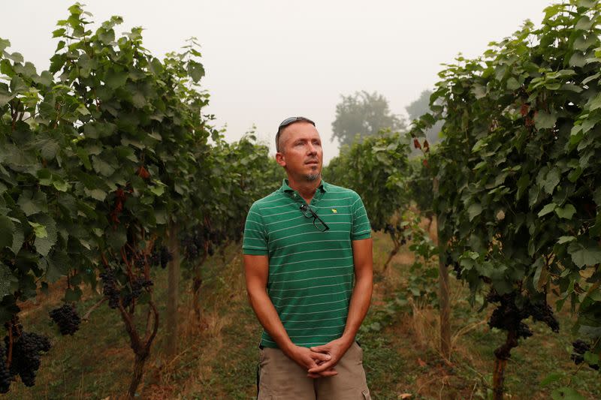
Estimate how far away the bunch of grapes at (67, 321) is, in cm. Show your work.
Edges: (59, 306), (74, 334)
Real size ~ 21.6 cm
Apparent size = sqrt((74 - 59)**2 + (334 - 306)**2) = 32 px
Focal length ~ 400 px
Depth = focal length * real size / apparent size = 400 * 21.6 / 32 = 270.0 cm
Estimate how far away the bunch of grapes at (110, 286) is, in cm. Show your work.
Edges: (105, 267), (115, 308)
Real size ~ 31.7 cm
Apparent size = sqrt((115 - 105)**2 + (308 - 267)**2) = 42 px
Depth = focal length * real size / apparent size = 400 * 31.7 / 42 = 301.9 cm
